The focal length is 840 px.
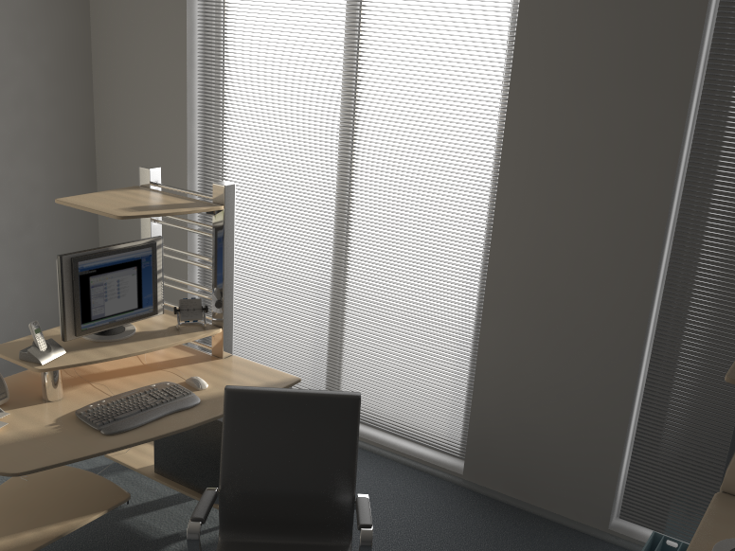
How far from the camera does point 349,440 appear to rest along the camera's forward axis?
2.97 meters

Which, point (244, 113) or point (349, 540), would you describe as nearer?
point (349, 540)

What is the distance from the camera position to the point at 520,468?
422 cm

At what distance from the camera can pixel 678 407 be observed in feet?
12.4

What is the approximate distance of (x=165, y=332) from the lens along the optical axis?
3850mm

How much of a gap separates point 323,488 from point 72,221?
3.20 metres

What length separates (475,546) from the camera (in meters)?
3.90

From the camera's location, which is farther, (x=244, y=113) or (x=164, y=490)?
(x=244, y=113)

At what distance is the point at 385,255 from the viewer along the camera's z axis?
4.48 m

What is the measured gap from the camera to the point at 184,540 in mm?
3820

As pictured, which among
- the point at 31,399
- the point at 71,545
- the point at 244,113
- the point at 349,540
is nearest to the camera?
the point at 349,540

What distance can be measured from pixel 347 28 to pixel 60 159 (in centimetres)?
209

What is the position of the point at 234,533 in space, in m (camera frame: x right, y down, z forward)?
(-0.48, 0.94, 3.02)

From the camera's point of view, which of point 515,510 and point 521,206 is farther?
point 515,510

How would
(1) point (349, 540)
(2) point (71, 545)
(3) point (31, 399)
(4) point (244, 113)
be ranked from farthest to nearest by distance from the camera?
(4) point (244, 113)
(2) point (71, 545)
(3) point (31, 399)
(1) point (349, 540)

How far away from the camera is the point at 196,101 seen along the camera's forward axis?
5004 millimetres

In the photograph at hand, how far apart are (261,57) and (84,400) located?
2258mm

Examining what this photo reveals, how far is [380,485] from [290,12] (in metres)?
2.53

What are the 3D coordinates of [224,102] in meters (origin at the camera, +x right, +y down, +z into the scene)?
(-0.81, -0.98, 4.87)

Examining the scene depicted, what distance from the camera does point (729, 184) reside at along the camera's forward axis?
3.46 metres

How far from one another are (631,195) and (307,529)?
196 cm

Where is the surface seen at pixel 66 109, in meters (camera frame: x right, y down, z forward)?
(-1.83, -1.01, 5.22)

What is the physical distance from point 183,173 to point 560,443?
8.84ft
